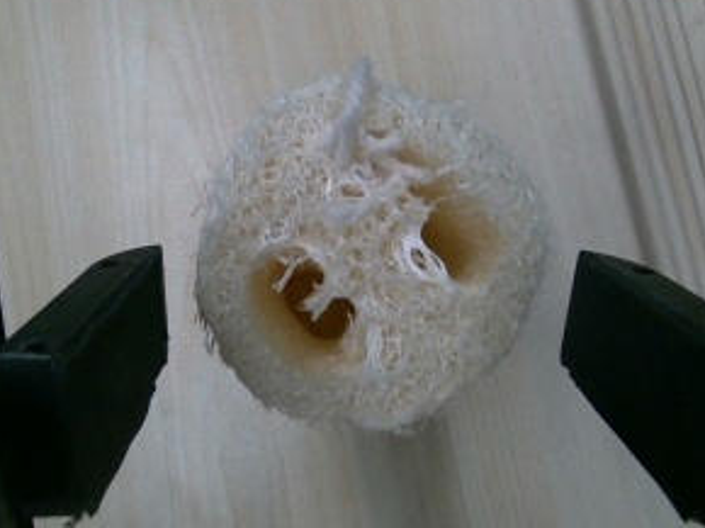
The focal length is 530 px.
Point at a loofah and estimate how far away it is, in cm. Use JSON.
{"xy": [368, 266], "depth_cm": 9.1}
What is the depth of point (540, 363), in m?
0.161
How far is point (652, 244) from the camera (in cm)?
16.0
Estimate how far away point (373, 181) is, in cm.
8.9
